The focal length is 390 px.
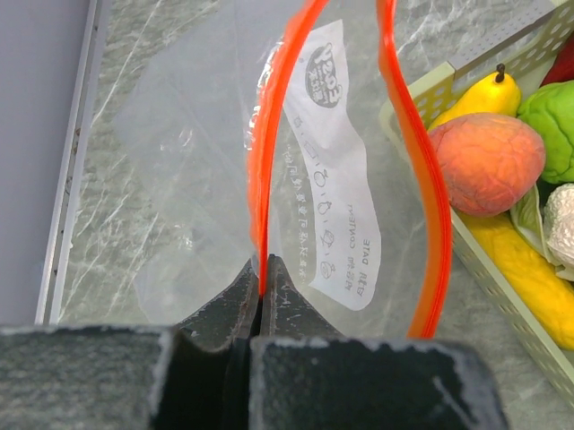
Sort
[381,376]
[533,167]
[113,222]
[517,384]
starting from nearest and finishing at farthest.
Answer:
[381,376]
[533,167]
[517,384]
[113,222]

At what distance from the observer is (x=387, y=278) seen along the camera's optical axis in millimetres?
326

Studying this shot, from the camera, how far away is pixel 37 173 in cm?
43.3

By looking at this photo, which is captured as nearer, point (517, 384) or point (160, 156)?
point (517, 384)

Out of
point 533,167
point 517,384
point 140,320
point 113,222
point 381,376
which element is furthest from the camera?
point 113,222

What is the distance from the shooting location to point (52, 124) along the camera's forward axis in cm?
45.4

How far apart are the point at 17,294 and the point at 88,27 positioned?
0.34 meters

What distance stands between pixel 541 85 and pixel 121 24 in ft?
1.45

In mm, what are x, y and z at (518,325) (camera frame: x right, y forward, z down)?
(158, 262, 76)

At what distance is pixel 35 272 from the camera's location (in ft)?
1.40

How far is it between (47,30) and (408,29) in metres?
0.41

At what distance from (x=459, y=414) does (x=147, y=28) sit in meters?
0.50

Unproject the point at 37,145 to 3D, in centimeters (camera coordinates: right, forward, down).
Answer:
(-28.3, 43.4, -7.9)

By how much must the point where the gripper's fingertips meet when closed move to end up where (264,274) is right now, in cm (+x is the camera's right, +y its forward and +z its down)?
(0.0, -3.1, 0.0)

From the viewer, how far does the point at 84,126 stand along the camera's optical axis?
44.7 centimetres

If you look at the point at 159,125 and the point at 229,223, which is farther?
the point at 159,125

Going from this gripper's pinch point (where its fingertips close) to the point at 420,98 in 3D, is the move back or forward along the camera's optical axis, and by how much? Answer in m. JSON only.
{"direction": "forward", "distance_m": 0.124}

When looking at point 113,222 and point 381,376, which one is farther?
point 113,222

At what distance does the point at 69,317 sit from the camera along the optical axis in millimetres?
381

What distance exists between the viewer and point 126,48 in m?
0.44

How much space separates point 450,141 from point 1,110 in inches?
16.86

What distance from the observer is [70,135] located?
454mm

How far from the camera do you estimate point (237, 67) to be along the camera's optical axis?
0.40 meters

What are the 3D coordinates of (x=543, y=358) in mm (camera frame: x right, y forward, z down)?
(171, 255, 96)

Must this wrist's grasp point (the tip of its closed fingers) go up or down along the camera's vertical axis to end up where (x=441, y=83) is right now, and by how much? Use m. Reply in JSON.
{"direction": "up", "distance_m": 0.111}

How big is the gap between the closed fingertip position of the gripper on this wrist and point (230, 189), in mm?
234

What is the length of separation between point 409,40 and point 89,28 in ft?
1.29
